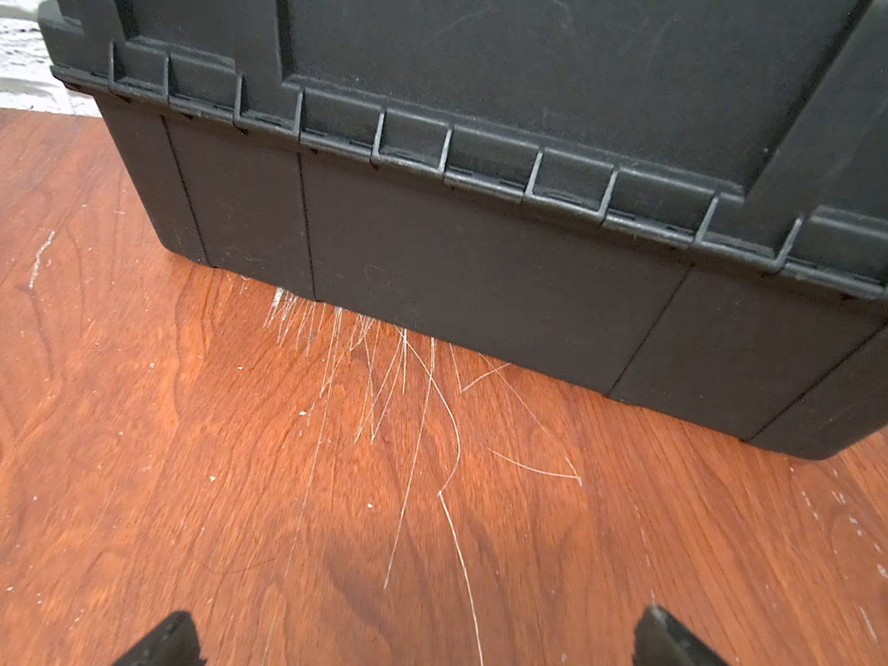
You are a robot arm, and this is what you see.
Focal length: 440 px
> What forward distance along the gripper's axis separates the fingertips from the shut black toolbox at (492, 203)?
Around 114 millimeters
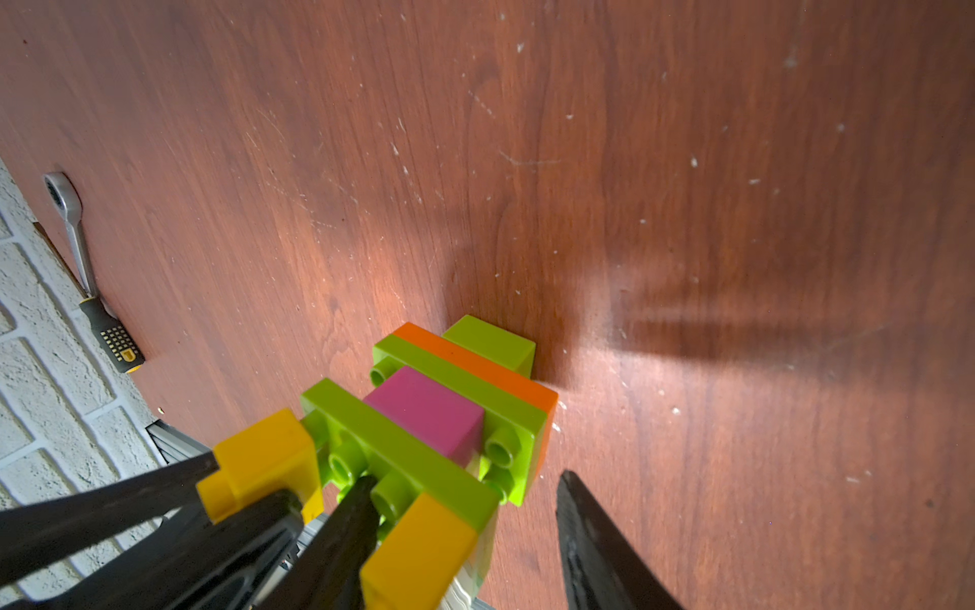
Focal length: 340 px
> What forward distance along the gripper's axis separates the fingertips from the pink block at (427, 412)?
Around 11 millimeters
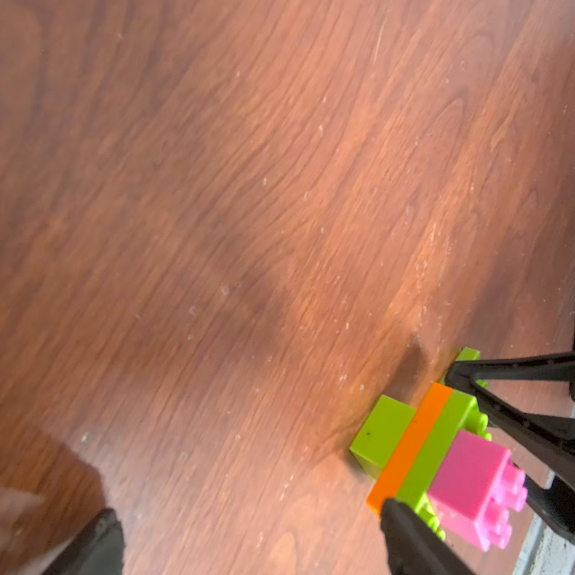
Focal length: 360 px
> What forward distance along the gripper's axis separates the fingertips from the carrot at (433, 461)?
Around 49 millimeters
